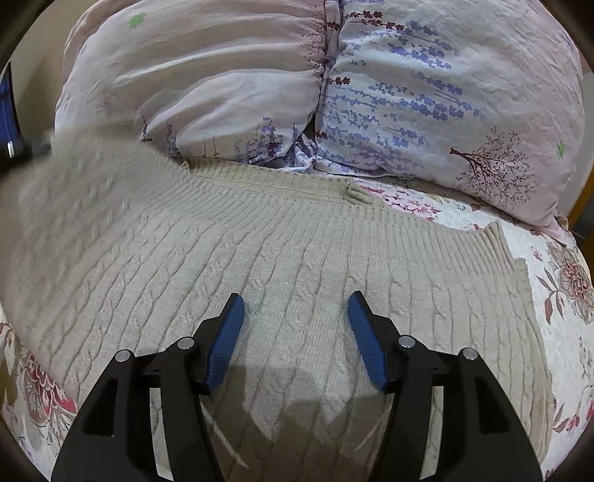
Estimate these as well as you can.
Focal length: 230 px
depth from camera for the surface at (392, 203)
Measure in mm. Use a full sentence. The surface at (392, 203) has a depth from the camera of 212 millimeters.
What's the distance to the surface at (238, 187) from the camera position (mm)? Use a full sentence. The z-distance from the camera to the surface at (238, 187) is 208 millimeters.
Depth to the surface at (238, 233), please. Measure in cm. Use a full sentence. From the lens, the surface at (238, 233) is about 15.0 centimeters away.
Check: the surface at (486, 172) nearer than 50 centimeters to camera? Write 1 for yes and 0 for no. 1
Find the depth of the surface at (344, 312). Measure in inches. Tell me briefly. The surface at (344, 312) sits 4.5 inches from the camera.
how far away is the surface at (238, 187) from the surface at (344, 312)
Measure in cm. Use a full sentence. Measured point to point, the surface at (344, 312) and the surface at (238, 187) are 15.2 centimeters apart.
